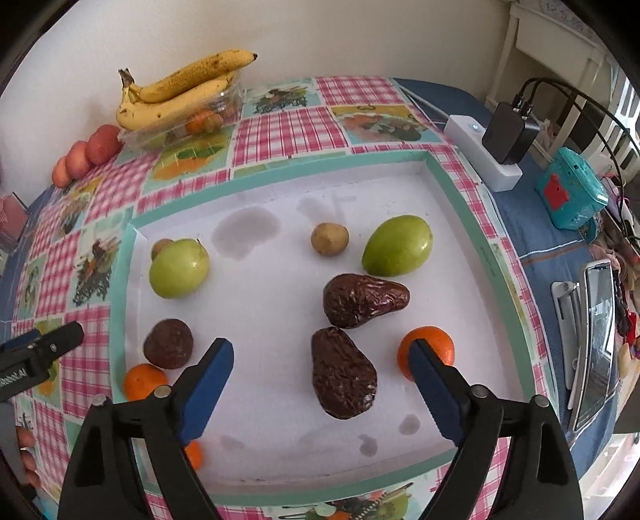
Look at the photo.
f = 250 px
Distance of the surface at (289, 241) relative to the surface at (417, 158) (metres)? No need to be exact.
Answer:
about 0.14 metres
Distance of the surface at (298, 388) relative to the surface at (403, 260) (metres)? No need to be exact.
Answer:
about 0.11 metres
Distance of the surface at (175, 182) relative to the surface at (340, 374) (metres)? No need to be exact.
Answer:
about 0.25 metres
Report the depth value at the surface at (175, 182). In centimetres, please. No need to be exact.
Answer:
about 22 centimetres
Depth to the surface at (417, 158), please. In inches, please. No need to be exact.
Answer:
about 8 inches
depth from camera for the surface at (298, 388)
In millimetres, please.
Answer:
about 145 millimetres
